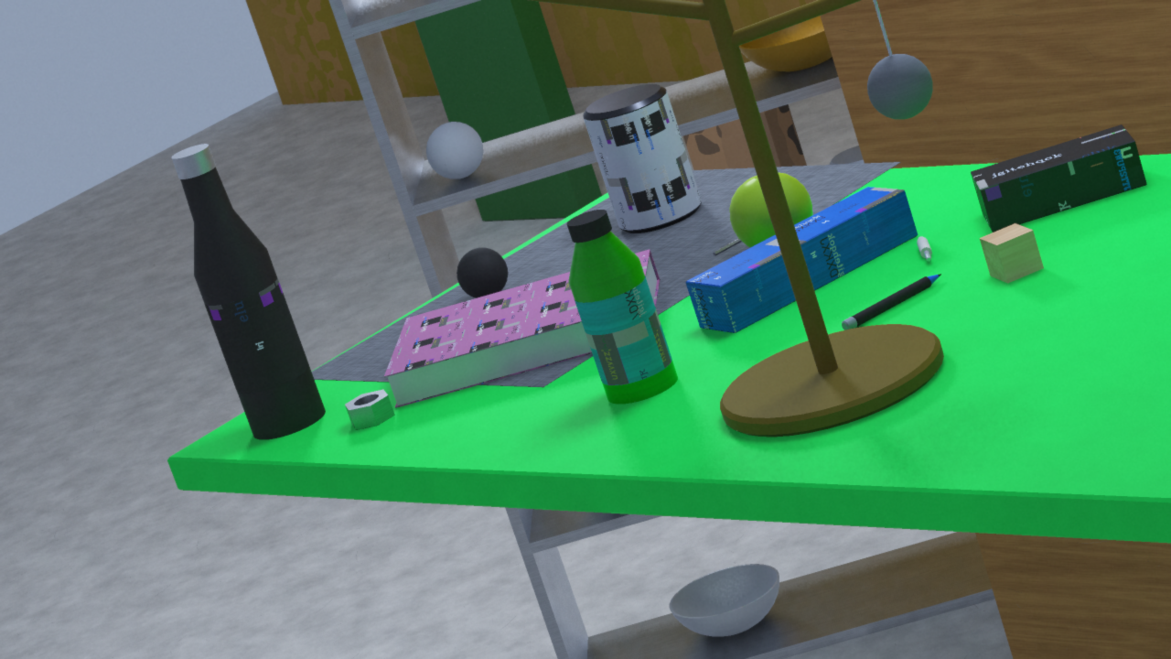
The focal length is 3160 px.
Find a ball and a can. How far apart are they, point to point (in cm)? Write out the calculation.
Ball: at (482, 272), depth ≈ 261.5 cm
Can: at (642, 158), depth ≈ 265.1 cm
Difference across the image ≈ 16.4 cm
Depth difference = 265.1 - 261.5 = 3.6 cm
Total distance = √(difference across the image² + depth difference²) = √(16.4² + 3.6²) = 16.8 cm
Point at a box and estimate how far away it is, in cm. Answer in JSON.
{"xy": [824, 250], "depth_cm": 238.5}
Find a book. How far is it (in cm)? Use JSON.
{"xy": [492, 338], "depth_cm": 243.2}
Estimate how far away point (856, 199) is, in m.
2.43
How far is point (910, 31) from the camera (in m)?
2.99
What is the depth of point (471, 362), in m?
2.42
